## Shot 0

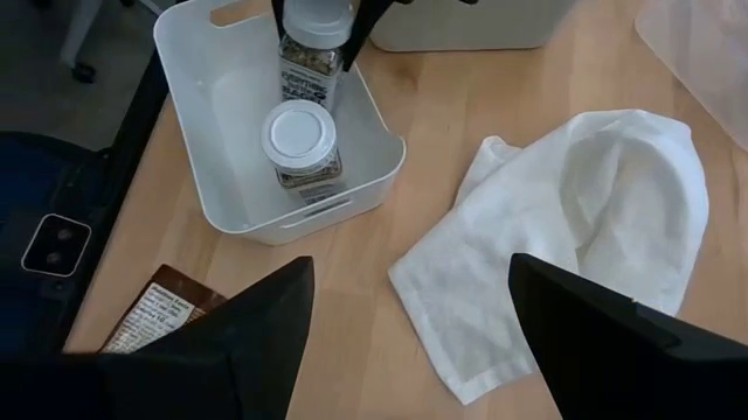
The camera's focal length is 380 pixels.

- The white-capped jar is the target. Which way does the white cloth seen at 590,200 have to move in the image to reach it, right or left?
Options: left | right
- left
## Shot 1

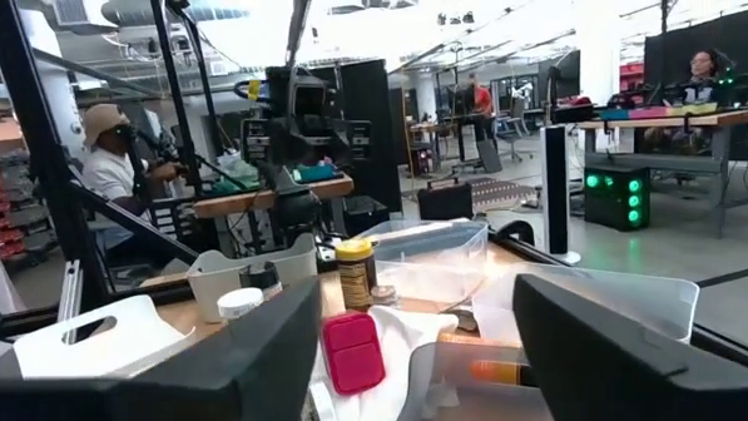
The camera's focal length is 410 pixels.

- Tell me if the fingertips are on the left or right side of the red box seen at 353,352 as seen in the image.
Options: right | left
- right
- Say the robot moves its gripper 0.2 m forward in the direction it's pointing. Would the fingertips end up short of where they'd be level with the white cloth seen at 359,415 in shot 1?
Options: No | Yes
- No
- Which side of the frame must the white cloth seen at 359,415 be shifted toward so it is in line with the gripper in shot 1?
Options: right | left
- right
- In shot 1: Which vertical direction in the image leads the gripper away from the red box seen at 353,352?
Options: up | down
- up
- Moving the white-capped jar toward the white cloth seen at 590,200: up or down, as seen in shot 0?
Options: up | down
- down
